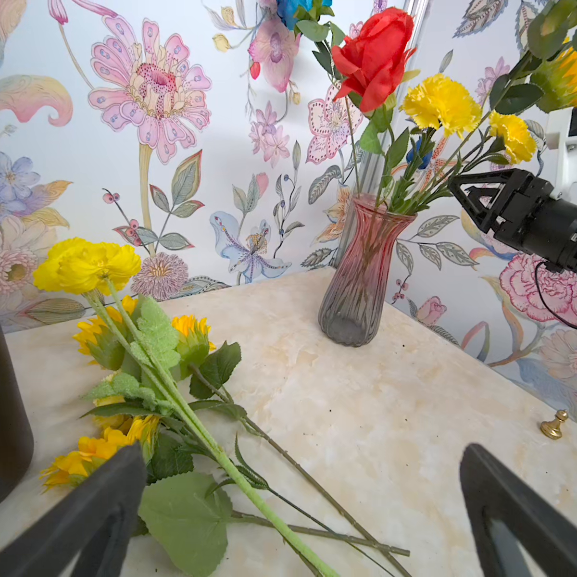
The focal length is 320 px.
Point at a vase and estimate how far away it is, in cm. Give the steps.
Location: (354, 299)
Endpoints: (339, 342), (384, 207)
Size in pixels = sqrt((384 - 339)^2 + (342 - 207)^2) = 142 px
Actual size ≈ 20.9 cm
Distance = focal length * actual size / size in pixels = 320 * 20.9 / 142 = 47.1 cm
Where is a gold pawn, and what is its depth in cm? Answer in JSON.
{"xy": [549, 427], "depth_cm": 45.6}
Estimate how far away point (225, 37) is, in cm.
44.4
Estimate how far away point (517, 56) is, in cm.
55.1
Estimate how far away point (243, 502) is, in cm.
28.9
